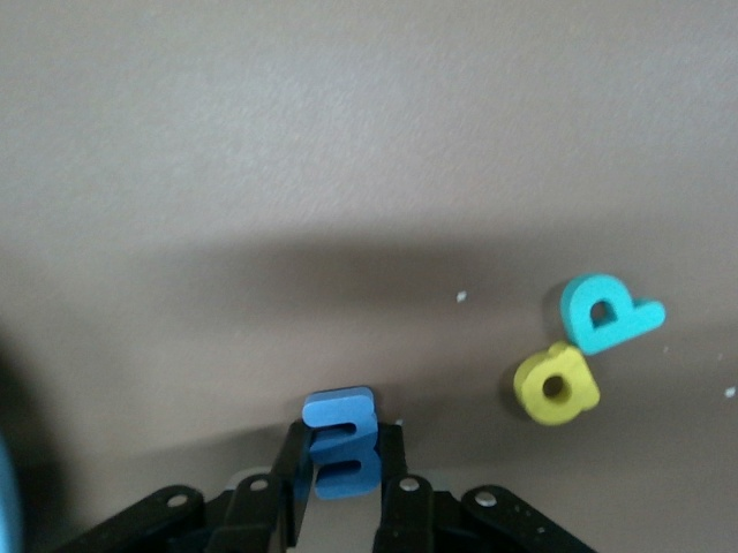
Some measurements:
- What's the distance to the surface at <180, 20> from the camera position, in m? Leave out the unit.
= 0.135
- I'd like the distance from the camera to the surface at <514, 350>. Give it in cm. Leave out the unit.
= 15.7
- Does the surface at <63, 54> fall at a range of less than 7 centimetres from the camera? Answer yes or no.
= No.
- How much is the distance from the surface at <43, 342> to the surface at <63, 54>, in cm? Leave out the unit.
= 9.2
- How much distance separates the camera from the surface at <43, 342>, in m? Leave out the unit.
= 0.148
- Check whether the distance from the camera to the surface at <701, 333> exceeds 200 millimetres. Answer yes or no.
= No.
